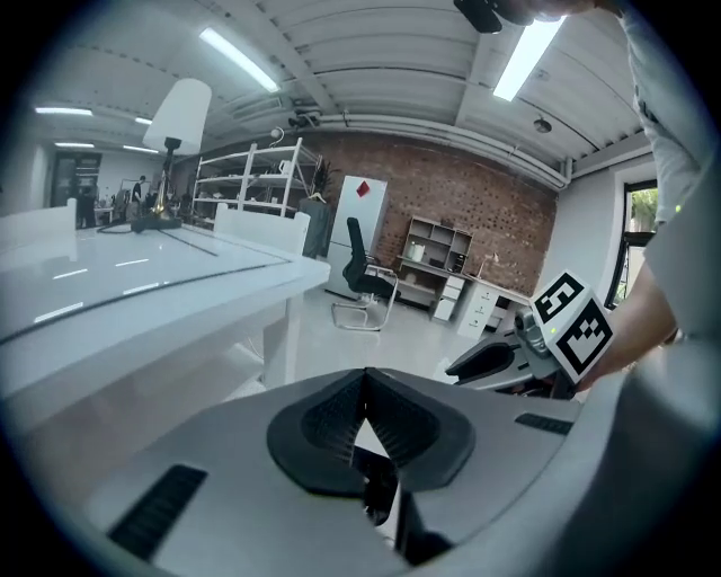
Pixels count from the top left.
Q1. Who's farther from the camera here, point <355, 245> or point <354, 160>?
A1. point <354, 160>

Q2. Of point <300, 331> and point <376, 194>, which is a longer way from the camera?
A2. point <376, 194>

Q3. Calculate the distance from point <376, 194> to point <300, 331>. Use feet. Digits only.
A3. 5.5

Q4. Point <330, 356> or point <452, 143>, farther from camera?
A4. point <452, 143>

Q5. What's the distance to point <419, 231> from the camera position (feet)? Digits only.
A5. 7.5

